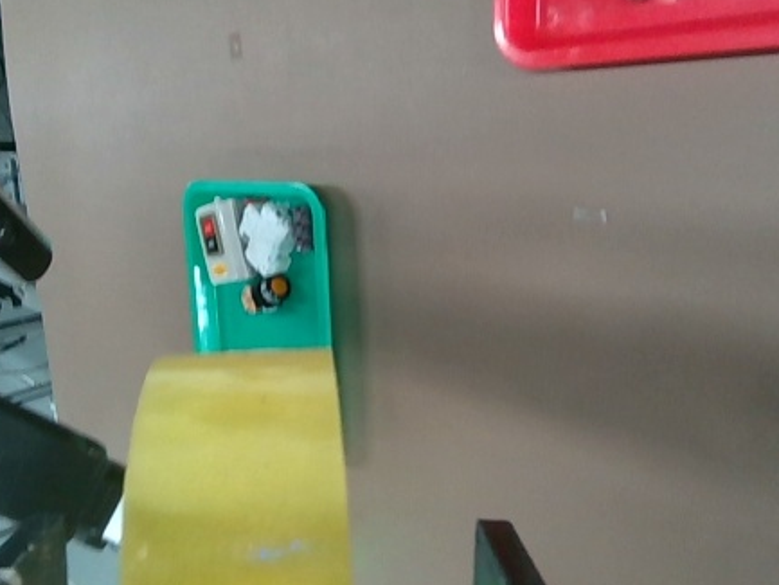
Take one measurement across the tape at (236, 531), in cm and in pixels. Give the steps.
True size ≈ 5.1 cm
Opposite edges: (126, 536), (348, 529)
Size in the image = √((348 − 126)² + (536 − 529)²) = 222 px
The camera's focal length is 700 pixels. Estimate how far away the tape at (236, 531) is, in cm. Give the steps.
Depth = focal length × true size ÷ size in the image = 700 × 5.1 ÷ 222 = 16.1 cm
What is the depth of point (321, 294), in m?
0.79
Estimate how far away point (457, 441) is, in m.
0.72
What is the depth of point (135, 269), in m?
1.12
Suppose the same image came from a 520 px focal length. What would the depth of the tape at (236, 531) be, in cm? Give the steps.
Depth = focal length × true size ÷ size in the image = 520 × 5.1 ÷ 222 = 11.9 cm
